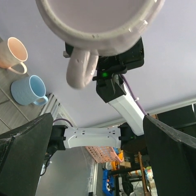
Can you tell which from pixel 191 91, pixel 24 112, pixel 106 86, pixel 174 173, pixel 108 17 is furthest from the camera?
pixel 191 91

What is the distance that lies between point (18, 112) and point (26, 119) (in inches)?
1.63

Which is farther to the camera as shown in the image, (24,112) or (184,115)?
(184,115)

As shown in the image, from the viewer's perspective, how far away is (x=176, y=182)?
8.5 centimetres

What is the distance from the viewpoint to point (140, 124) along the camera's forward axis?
0.468 metres

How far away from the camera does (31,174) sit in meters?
0.106

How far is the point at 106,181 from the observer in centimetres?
320.9

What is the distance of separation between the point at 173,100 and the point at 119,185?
361.1 cm

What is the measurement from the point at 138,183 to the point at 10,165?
14.026 feet

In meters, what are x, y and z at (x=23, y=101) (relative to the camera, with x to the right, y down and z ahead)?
(-0.278, 0.013, 0.601)

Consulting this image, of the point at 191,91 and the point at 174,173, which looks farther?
the point at 191,91

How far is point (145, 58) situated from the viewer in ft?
2.318

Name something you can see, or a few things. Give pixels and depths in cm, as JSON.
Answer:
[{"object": "light blue mug", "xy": [30, 90], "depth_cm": 57.3}, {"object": "peach mug", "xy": [10, 53], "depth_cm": 53.1}]

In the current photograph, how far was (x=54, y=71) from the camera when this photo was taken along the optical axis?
776 millimetres

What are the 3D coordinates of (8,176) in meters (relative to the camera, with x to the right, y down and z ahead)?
(-0.044, 0.039, 0.078)

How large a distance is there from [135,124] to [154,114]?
1.447 ft

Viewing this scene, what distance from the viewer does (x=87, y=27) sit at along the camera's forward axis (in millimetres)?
116

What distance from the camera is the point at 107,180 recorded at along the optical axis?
10.627ft
